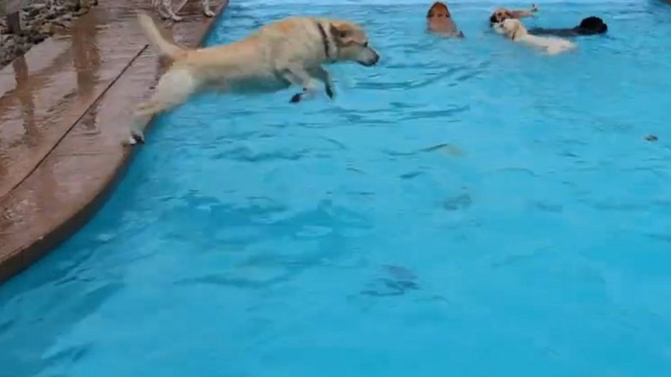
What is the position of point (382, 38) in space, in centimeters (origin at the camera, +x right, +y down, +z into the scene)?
(53, -170, 1065)

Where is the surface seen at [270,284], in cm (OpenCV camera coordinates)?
(-33, 49, 486)

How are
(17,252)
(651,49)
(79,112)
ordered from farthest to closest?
(651,49), (79,112), (17,252)

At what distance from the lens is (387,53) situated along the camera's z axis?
993 cm

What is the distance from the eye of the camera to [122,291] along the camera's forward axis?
473 cm

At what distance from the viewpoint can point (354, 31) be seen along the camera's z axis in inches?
220

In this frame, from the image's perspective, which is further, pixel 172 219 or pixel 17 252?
pixel 172 219

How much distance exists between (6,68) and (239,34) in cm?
348

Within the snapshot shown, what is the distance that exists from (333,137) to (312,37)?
5.97 ft

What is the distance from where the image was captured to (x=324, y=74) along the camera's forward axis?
578 centimetres

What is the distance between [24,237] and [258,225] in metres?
1.44

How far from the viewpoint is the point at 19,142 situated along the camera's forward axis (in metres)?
5.91

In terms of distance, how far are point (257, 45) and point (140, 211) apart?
120 centimetres

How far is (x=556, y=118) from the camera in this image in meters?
7.65

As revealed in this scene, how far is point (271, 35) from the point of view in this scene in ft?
18.0

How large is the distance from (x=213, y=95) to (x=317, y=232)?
43.7 inches

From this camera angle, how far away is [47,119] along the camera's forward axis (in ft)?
21.1

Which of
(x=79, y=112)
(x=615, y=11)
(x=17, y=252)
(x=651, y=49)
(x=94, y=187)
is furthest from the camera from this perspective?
(x=615, y=11)

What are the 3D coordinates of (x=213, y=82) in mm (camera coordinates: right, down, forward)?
(-699, -614, 5520)

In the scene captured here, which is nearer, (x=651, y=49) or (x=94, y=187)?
(x=94, y=187)

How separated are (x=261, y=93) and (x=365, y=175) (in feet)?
3.45

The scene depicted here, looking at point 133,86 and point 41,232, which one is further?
point 133,86

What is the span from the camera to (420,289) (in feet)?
15.8
